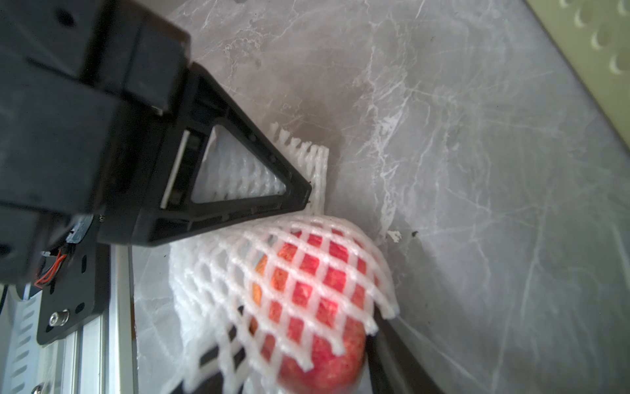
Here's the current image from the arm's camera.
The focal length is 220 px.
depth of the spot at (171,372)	146 mm
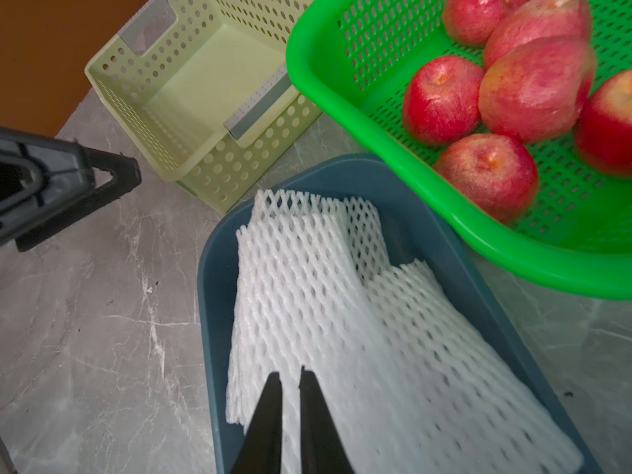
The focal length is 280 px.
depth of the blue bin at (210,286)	202 mm
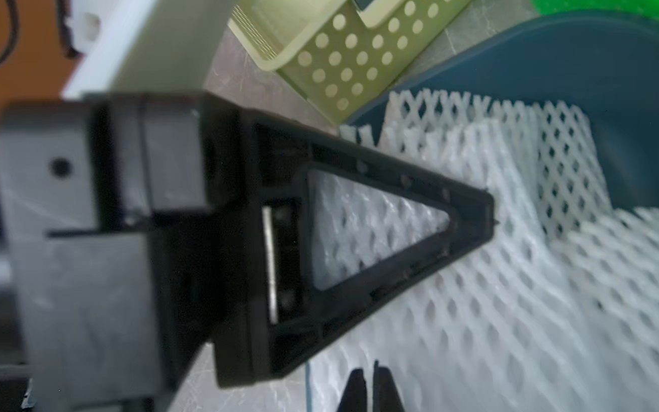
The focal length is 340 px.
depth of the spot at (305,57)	206 mm
